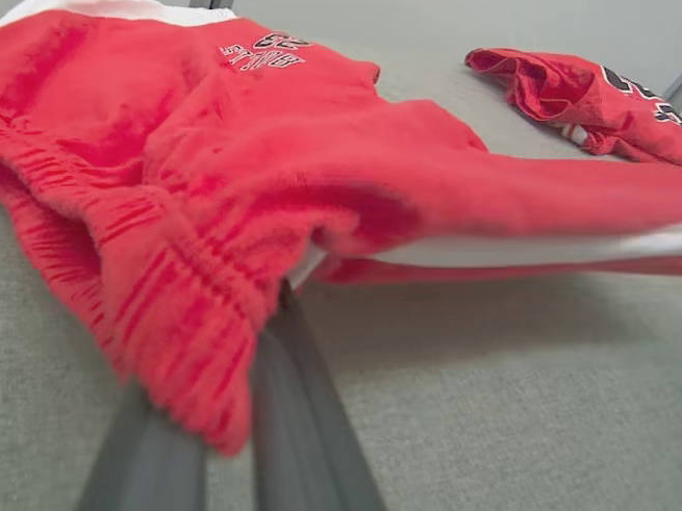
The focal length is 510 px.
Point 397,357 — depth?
It's about 0.212 m away.
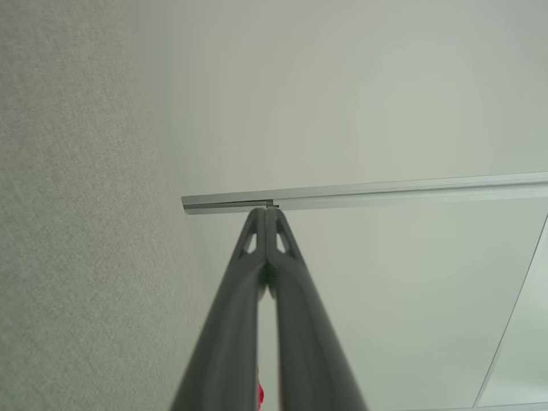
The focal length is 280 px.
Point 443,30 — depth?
It's about 0.553 m away.
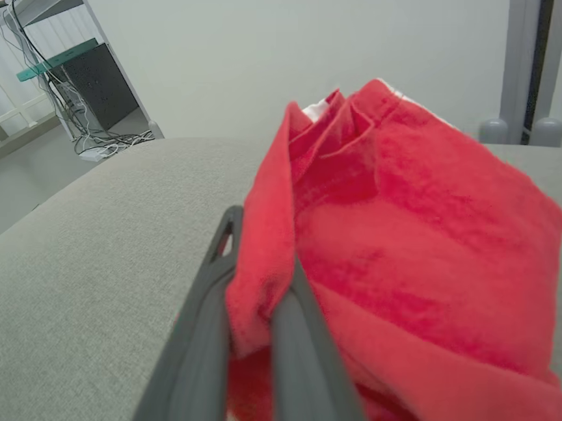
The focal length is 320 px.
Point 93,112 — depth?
It's about 1.858 m away.
